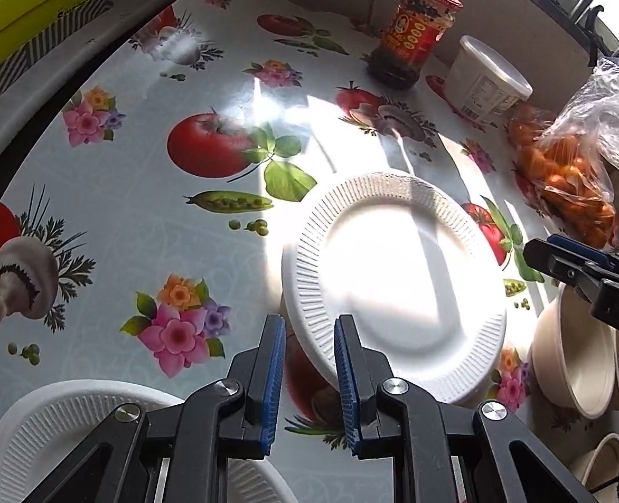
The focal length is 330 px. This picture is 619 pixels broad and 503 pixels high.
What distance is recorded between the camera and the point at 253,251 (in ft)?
0.656

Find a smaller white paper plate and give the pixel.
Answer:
[60,447]

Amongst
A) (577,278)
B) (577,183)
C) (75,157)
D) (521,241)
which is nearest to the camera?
(577,278)

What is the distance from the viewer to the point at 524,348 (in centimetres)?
23.1

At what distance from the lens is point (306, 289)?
18.1 centimetres

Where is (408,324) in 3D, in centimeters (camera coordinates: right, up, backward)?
(6.5, -4.8, -20.4)

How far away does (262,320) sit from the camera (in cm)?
18.3

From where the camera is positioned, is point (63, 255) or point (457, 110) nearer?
point (63, 255)

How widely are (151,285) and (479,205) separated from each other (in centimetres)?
29.6

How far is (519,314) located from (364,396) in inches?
9.69

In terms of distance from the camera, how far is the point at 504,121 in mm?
430

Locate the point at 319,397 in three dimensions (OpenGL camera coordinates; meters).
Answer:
(0.006, -0.083, -0.171)

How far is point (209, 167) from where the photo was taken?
218 mm

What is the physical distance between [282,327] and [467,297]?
0.564 ft

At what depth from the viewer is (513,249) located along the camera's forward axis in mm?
281

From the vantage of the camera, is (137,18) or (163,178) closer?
(163,178)

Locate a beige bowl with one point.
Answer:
[566, 363]

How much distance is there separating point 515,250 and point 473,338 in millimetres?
132

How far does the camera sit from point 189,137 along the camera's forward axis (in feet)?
0.736
